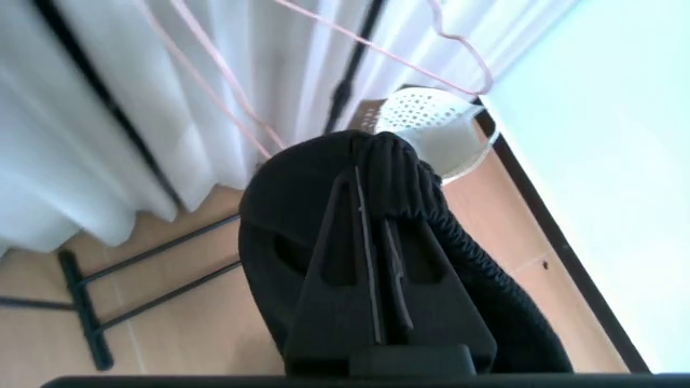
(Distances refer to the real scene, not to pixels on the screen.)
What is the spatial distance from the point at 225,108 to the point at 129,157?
9.90 inches

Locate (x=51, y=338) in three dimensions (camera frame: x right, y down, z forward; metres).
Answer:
(-0.897, 0.456, 1.098)

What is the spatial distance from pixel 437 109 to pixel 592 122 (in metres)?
0.554

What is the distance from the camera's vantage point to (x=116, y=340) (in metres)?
1.132

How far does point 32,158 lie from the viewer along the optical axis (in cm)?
69.9

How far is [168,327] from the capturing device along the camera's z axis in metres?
1.173

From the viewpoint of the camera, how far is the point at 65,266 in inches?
45.53

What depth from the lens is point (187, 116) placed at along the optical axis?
880 millimetres

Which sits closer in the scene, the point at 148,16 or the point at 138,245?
the point at 148,16

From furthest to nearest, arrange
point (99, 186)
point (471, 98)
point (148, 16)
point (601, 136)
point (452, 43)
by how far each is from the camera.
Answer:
point (471, 98) → point (601, 136) → point (452, 43) → point (99, 186) → point (148, 16)

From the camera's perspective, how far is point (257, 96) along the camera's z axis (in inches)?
38.16

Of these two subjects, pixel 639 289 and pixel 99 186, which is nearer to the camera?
pixel 99 186

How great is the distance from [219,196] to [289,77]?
0.667 m

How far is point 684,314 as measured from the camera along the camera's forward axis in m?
1.242

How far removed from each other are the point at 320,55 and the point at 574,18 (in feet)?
3.002

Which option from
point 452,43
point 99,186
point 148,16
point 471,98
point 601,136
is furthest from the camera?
point 471,98

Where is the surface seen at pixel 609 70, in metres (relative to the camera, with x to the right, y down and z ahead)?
(0.898, -0.407, 1.160)

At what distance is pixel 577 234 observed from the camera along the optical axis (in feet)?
4.890

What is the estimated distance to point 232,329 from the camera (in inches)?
47.67

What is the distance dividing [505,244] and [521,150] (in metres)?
0.429

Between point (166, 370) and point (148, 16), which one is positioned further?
point (166, 370)

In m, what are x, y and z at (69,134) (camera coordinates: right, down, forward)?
(-0.576, -0.126, 0.753)

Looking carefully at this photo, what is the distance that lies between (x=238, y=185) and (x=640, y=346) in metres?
1.731
